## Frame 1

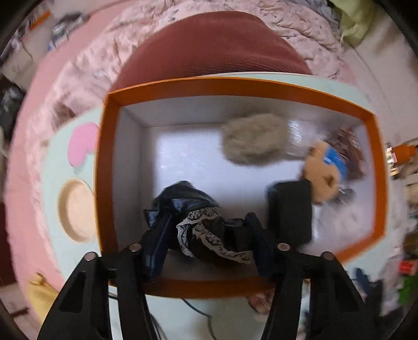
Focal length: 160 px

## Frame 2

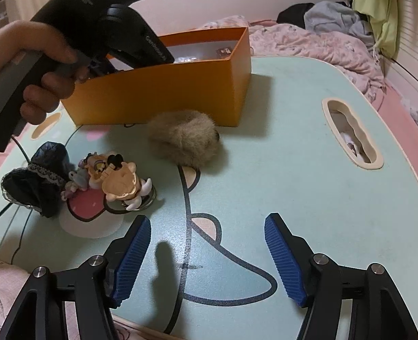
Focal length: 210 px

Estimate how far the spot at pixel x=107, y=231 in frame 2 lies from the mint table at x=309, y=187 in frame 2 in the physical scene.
About 158mm, straight-line.
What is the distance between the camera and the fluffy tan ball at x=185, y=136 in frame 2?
Roughly 157mm from the viewpoint.
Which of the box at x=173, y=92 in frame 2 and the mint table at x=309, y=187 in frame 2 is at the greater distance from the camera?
My answer is the box.
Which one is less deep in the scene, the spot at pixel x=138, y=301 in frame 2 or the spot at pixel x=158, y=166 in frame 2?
The spot at pixel x=138, y=301 in frame 2 is closer to the camera.
